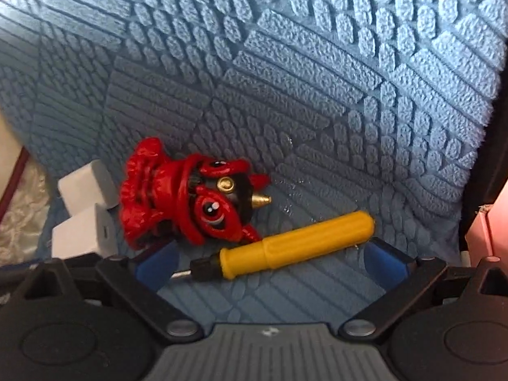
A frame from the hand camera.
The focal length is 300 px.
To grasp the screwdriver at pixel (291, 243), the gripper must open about 2.0 centimetres.
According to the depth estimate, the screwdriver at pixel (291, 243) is 16.7 centimetres from the camera.
